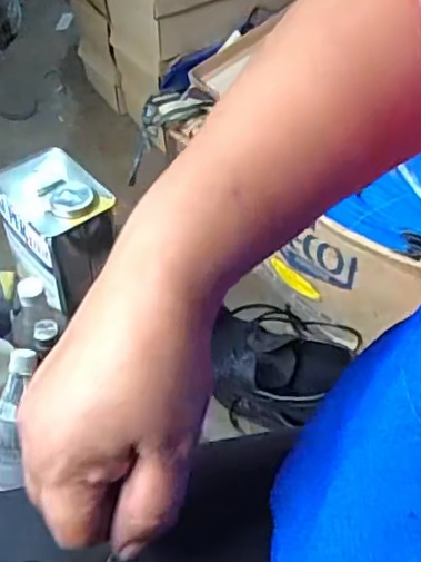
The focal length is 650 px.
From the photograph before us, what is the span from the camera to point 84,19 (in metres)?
1.223

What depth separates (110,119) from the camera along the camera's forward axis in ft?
4.096

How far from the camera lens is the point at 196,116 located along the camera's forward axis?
1.034 m

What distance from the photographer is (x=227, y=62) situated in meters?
1.061

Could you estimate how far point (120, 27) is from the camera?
113.6cm

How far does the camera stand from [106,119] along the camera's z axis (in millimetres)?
1250

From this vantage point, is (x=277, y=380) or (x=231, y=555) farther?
(x=277, y=380)

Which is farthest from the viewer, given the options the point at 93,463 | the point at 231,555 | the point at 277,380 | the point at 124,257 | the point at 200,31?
the point at 200,31

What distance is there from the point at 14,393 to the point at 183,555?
47.2 centimetres

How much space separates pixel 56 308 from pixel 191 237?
0.615 meters

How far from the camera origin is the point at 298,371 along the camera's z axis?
2.683ft

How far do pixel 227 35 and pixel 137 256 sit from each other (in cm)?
92.8

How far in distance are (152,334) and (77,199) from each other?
573 millimetres

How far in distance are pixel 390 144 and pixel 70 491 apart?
195 millimetres

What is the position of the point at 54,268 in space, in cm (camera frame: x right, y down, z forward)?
(-19.4, -1.5, 79.2)

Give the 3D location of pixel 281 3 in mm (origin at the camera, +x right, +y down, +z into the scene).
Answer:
(113, -461, 1111)

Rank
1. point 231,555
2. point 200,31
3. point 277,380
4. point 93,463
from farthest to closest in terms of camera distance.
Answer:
1. point 200,31
2. point 277,380
3. point 231,555
4. point 93,463

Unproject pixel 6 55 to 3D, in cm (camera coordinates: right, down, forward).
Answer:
(-49.1, -54.3, 150.4)

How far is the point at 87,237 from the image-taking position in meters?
0.812

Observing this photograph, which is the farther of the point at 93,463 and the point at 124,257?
the point at 124,257

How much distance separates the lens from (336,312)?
0.883 meters

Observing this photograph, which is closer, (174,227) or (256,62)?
(174,227)

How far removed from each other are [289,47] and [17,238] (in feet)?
2.035
